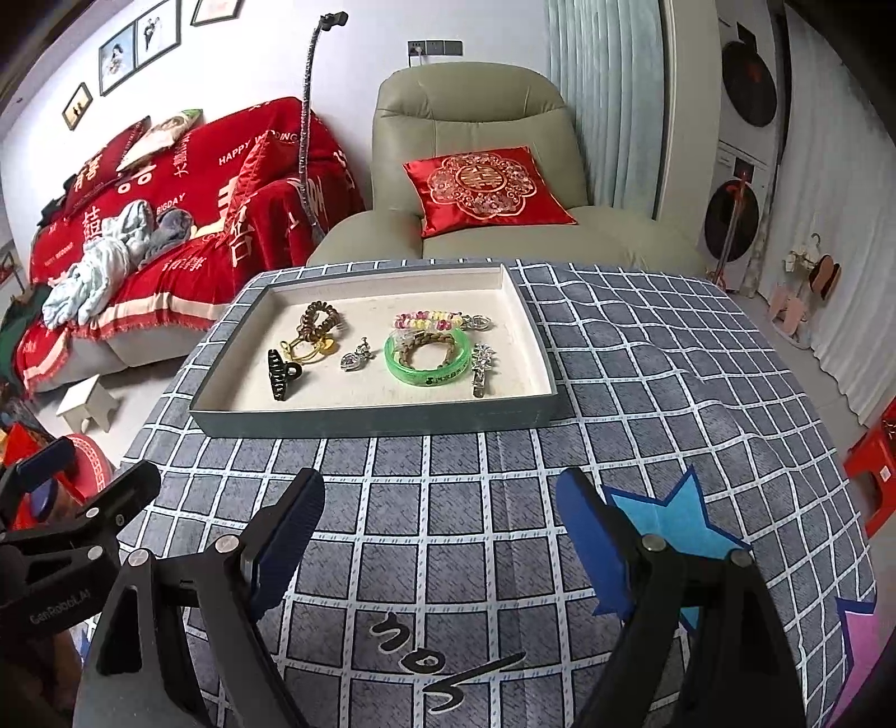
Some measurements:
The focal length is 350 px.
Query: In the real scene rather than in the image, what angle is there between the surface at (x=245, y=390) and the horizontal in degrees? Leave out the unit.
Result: 1
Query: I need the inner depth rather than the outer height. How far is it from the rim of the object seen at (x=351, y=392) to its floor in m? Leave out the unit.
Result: 0.030
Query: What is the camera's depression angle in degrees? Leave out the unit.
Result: 41
